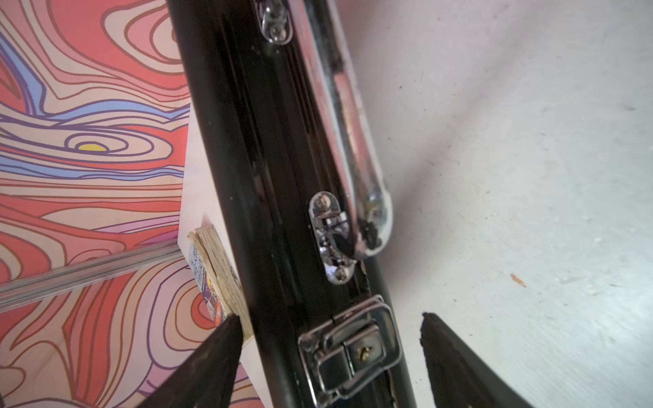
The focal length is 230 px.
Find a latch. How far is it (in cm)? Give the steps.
Location: (350, 349)
Edge pixels: (307, 376), (396, 327)
Span in pixels = sqrt((396 - 307)^2 + (376 - 327)^2) = 102 px
Real span: about 4.0 cm
Depth = focal length * real span / span in pixels = 230 * 4.0 / 102 = 9.0 cm
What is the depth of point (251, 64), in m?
0.091
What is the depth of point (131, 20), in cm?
33.2
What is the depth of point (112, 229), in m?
0.493
